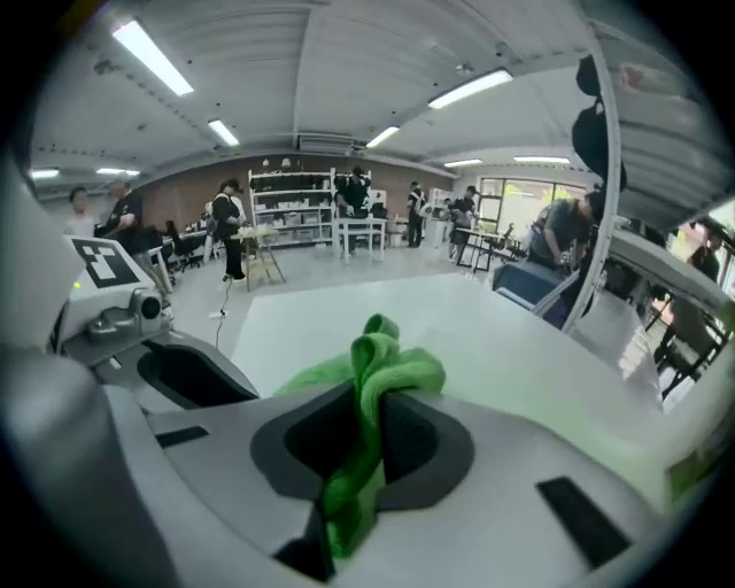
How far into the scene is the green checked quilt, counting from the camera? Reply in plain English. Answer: This photo doesn't show any green checked quilt.
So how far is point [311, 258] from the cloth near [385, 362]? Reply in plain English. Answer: The Euclidean distance from point [311, 258] to the cloth near [385, 362] measures 11.3 ft.
